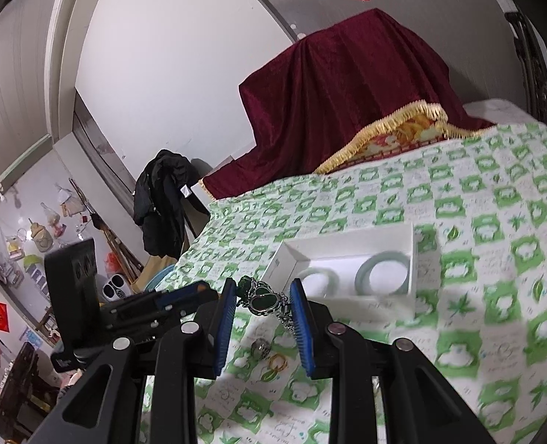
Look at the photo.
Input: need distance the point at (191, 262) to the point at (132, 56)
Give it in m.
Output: It's about 1.184 m.
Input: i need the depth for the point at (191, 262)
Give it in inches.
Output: It's 22.5 in away.
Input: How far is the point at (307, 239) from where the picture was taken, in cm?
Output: 30.6 cm.
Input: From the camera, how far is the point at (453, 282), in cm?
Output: It's roughly 17.0 cm from the lens.
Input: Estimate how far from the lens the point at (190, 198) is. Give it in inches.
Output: Somewhere near 46.1 in.
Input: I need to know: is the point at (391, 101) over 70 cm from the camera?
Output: no
